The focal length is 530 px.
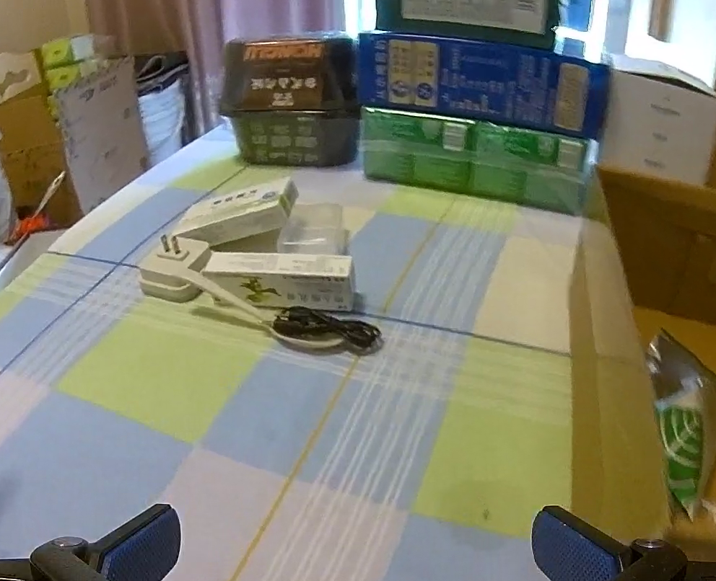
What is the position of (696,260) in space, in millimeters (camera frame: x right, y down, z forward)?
(290, -37, 403)

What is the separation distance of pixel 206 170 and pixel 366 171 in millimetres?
224

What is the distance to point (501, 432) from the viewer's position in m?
0.341

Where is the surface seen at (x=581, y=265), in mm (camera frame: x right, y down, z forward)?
(174, -24, 401)

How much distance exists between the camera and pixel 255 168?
2.331ft

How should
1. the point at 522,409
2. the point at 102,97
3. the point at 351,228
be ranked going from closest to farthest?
the point at 522,409
the point at 351,228
the point at 102,97

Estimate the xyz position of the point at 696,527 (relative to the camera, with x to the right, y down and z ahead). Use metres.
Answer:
(0.104, 0.067, 0.130)

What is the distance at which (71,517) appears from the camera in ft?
0.920

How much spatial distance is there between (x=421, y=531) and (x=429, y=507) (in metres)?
0.018

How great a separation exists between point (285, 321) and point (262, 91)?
1.171ft

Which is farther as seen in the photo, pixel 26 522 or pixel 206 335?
pixel 206 335

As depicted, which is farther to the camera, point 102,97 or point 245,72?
point 102,97

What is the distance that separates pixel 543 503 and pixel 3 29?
210.2 centimetres

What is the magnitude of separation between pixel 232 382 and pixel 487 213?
13.82 inches

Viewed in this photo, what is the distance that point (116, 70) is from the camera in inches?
51.29

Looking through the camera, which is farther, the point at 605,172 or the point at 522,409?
the point at 605,172

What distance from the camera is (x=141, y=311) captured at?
0.463m

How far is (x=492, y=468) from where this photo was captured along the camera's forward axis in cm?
31.5

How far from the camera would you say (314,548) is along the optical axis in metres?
0.270

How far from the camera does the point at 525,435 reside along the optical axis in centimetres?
33.7

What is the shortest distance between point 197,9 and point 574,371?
1648 mm

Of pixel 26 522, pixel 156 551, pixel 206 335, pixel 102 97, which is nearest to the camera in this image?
pixel 156 551

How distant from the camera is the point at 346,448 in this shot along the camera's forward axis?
1.087 ft
